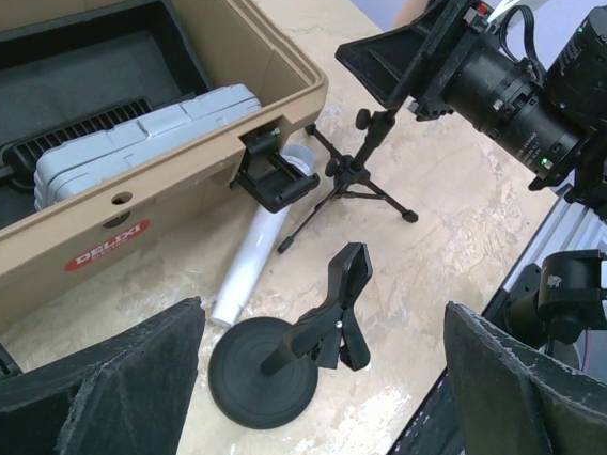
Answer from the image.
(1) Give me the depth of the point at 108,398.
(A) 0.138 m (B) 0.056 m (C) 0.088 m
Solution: C
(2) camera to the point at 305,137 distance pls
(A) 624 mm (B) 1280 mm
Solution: A
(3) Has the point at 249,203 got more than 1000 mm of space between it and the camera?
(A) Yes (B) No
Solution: B
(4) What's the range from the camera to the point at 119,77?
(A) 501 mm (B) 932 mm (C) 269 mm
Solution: A
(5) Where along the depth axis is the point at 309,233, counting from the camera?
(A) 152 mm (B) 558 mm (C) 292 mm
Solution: B
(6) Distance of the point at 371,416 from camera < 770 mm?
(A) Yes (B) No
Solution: A
